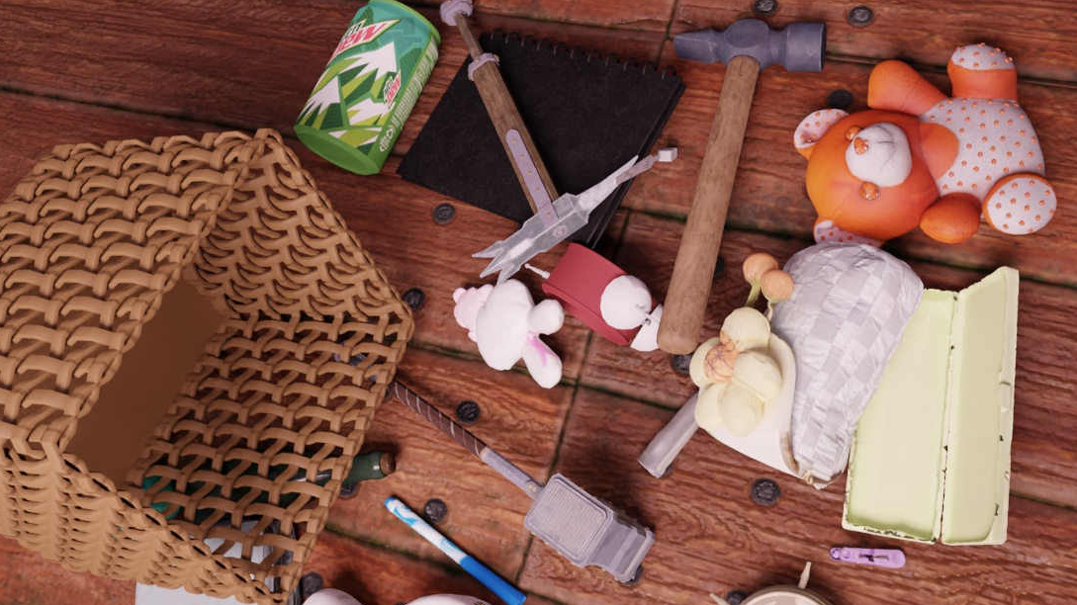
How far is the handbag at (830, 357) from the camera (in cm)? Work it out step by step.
Edge pixels: (870, 245), (767, 465)
True span ≈ 17.1 cm
Span in the image = sqrt((870 - 767)^2 + (465 - 245)^2) = 243 px
Focal length ≈ 910 px
Distance = focal length * true span / span in the image = 910 * 17.1 / 243 = 64.0 cm
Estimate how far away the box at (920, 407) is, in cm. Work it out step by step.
Edge pixels: (939, 289), (922, 542)
True span ≈ 17.9 cm
Span in the image = sqrt((939 - 922)^2 + (542 - 289)^2) = 254 px
Distance = focal length * true span / span in the image = 910 * 17.9 / 254 = 64.1 cm
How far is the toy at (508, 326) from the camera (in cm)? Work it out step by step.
Edge pixels: (454, 315), (564, 315)
True span ≈ 9.0 cm
Span in the image = 564 - 454 = 110 px
Distance = focal length * true span / span in the image = 910 * 9.0 / 110 = 74.5 cm
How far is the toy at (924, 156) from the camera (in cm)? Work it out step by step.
Edge pixels: (794, 145), (1040, 145)
True span ≈ 18.5 cm
Span in the image = 1040 - 794 = 246 px
Distance = focal length * true span / span in the image = 910 * 18.5 / 246 = 68.4 cm
